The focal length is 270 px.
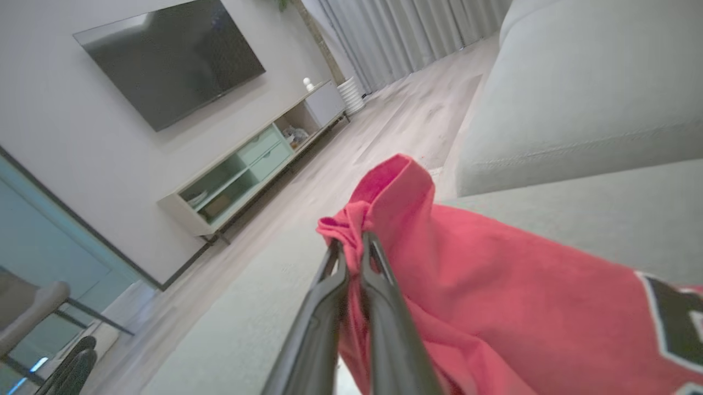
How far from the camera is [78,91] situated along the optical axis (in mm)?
1654

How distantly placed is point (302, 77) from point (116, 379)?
9.931 feet

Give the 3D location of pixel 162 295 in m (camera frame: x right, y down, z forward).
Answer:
(-1.357, 0.547, 1.907)

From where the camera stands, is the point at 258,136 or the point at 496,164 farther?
the point at 258,136

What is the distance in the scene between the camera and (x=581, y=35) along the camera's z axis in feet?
1.834

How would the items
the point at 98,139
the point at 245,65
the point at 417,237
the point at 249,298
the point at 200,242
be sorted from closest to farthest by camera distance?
1. the point at 417,237
2. the point at 249,298
3. the point at 98,139
4. the point at 200,242
5. the point at 245,65

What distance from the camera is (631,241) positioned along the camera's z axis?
0.627 ft

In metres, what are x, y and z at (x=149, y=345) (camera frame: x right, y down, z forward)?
(-1.114, 0.695, 1.449)

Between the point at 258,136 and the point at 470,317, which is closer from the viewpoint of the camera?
the point at 470,317

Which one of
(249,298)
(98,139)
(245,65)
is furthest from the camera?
(245,65)

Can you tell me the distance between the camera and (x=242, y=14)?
8.272ft

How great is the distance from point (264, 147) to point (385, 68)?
2206 millimetres

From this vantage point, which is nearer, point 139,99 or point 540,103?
point 540,103

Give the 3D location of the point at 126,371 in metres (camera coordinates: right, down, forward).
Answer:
(-1.208, 0.813, 1.388)

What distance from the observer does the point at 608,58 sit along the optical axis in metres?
0.432

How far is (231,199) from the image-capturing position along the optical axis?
7.103 ft

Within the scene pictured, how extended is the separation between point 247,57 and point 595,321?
2.966 meters

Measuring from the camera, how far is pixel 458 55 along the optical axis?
2.755m

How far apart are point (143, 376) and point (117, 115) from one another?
1692 millimetres

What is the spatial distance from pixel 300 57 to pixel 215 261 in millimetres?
2435

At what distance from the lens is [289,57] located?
290.8 centimetres

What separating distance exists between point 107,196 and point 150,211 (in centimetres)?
26.0

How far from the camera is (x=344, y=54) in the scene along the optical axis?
355.2 cm
